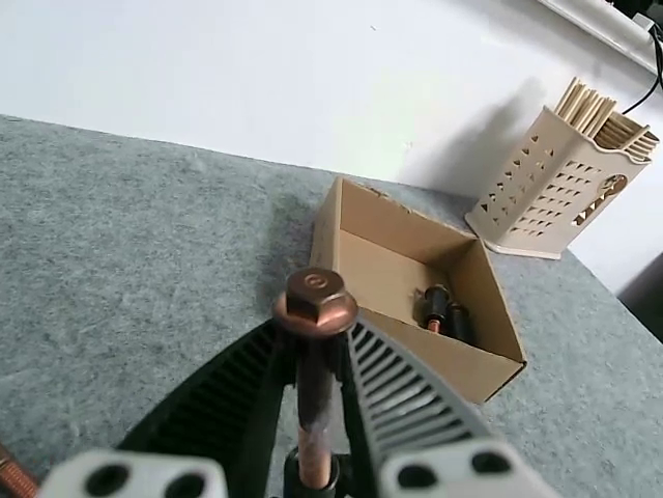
Let me know the depth of the pale perforated holder at [554, 187]. 50.5cm
For the log: distance between the spot at [596, 453] and the copper bolt at [311, 399]? 33.8cm
which is deeper the copper bolt at [311, 399] or the spot at [89, 364] the spot at [89, 364]
Depth of the spot at [36, 344] from the viewer? 23.7cm
Figure out whether the spot at [42, 43] or the spot at [450, 195] is nearer the camera. the spot at [42, 43]
What's farther from the viewpoint: the spot at [308, 76] or the spot at [596, 453]? the spot at [308, 76]
